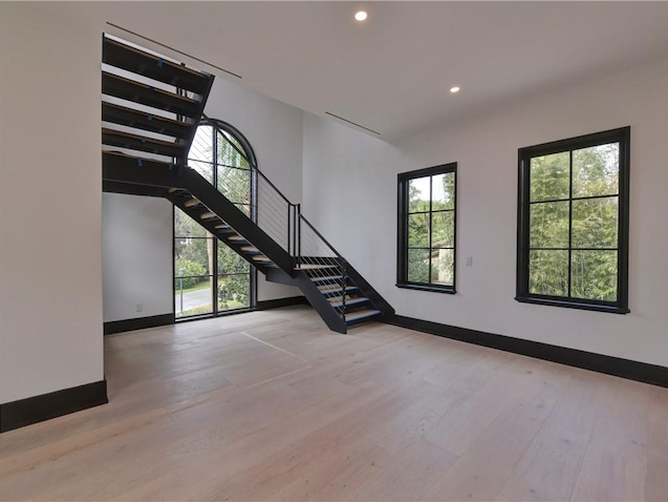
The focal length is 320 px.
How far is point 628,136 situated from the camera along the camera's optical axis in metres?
3.01

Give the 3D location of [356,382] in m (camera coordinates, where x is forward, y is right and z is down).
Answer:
(2.92, 0.20, 1.21)

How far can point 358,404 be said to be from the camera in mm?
2527

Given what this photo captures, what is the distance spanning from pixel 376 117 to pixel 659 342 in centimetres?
368

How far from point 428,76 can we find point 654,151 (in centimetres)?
216

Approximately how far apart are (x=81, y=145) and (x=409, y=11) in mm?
2581

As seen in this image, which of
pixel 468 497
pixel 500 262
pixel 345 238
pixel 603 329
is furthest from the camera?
pixel 345 238

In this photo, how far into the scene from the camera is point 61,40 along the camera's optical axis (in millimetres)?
2326

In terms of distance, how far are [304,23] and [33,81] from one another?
1.94m

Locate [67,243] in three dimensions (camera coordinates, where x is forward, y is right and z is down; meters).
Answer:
(2.37, -1.97, -0.06)

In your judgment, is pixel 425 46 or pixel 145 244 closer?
pixel 425 46

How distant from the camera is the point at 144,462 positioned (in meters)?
1.84

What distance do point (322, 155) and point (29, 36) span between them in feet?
15.0

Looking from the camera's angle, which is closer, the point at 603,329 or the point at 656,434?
the point at 656,434

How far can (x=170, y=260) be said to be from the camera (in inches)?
198

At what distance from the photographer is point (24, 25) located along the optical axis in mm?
2183

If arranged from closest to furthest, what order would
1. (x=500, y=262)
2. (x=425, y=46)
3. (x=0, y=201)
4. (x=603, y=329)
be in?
(x=0, y=201), (x=425, y=46), (x=603, y=329), (x=500, y=262)

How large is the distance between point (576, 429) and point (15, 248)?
4.04 meters

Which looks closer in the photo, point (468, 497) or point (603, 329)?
point (468, 497)

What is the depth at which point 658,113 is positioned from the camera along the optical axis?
2878mm

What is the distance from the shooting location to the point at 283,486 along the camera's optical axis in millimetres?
1670

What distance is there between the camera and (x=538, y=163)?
11.9 ft

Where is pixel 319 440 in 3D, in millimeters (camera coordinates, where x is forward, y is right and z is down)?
(2063, -95, 1223)
